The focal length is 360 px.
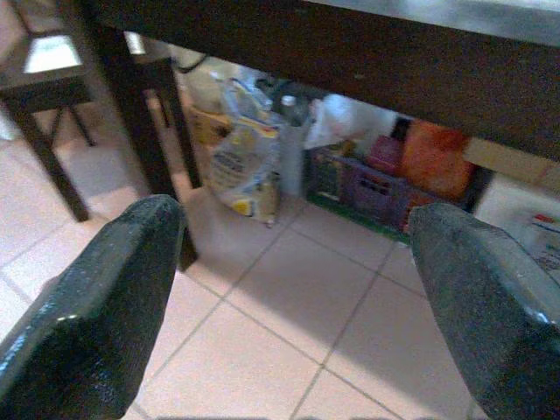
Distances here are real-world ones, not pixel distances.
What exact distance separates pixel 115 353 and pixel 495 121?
0.266 metres

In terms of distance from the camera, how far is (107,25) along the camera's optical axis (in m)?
0.475

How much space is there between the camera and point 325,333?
0.788 meters

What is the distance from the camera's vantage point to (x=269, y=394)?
0.704 metres

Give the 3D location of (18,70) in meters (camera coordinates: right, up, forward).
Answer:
(-0.614, 0.316, 0.823)

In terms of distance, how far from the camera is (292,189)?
3.453 ft

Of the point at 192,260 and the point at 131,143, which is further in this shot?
the point at 192,260

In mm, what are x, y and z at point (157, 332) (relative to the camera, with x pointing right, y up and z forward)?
(-30, -30, 84)

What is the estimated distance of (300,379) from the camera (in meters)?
0.722

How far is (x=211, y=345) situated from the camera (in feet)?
2.547

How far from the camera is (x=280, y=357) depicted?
2.476 feet

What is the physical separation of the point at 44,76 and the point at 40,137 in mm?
144

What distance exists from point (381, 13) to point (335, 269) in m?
0.725

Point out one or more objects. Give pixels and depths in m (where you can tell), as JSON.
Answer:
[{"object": "yellow printed bag", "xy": [241, 162], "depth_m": 0.920}, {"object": "clear bottle", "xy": [290, 143]}, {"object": "purple crate", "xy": [364, 187], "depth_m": 0.925}]

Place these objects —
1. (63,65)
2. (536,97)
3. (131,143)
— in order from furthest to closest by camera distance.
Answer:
(63,65) → (131,143) → (536,97)

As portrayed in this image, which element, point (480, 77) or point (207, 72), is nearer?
point (480, 77)

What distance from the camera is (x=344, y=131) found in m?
0.912

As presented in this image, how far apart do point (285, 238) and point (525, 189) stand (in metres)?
0.555
